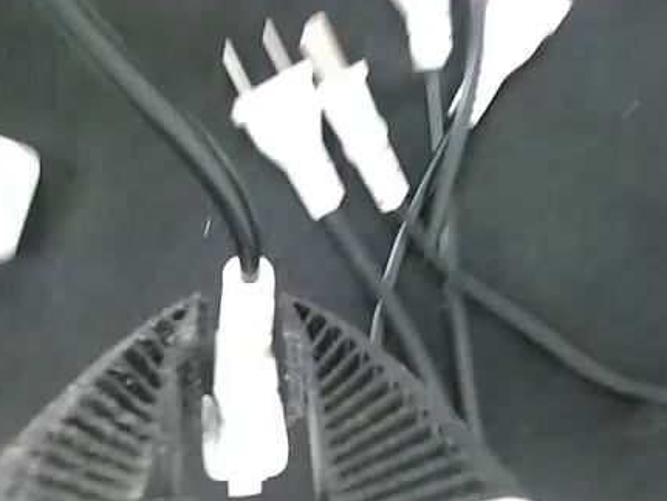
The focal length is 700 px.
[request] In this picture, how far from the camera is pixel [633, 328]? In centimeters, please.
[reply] Approx. 22.3 cm.
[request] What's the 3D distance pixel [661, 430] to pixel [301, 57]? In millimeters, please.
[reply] Approx. 158 mm.
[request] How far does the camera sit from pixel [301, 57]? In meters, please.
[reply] Approx. 0.206 m.
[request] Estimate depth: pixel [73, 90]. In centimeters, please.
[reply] Approx. 19.5 cm.
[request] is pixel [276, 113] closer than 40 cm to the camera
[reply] Yes.
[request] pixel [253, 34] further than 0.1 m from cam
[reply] Yes.
